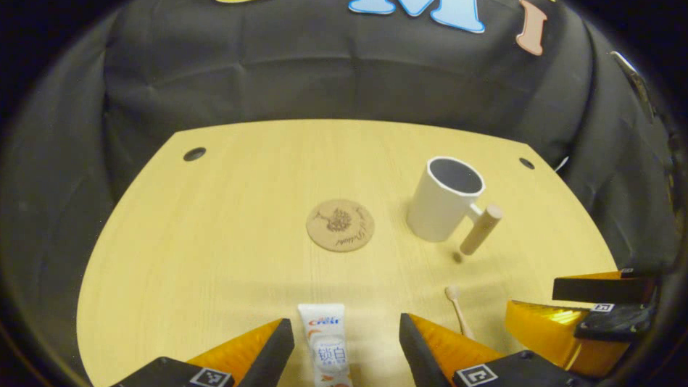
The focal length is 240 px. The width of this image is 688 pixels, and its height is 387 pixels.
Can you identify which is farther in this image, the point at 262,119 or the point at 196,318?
the point at 262,119

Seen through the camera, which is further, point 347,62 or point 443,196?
point 347,62

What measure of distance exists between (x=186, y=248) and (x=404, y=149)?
1.438 ft

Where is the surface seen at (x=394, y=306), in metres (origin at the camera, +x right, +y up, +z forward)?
(0.058, -0.142, 0.227)

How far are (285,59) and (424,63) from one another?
36.2 cm

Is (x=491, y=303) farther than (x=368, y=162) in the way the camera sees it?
No

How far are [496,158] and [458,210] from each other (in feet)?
1.209

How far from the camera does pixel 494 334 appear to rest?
18.6cm

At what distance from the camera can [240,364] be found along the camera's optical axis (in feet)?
0.229

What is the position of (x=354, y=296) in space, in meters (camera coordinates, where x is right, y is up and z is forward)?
(0.013, -0.128, 0.233)

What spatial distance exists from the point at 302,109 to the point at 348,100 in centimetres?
12.9

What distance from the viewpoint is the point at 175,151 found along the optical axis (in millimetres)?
431

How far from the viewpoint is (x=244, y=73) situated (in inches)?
19.80

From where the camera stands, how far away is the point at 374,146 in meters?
0.460

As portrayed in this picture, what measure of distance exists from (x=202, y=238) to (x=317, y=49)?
540 mm

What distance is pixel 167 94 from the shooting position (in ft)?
1.606

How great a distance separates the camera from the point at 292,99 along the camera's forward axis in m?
0.580

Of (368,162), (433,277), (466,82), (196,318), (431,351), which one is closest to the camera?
(431,351)

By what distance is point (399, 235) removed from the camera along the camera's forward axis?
0.304 m

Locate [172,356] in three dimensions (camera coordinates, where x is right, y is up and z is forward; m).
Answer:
(-0.189, -0.195, 0.135)

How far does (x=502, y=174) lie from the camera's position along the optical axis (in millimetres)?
440

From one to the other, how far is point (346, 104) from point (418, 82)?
218 mm

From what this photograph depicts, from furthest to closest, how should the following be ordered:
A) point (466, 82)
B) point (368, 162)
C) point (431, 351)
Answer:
point (466, 82)
point (368, 162)
point (431, 351)
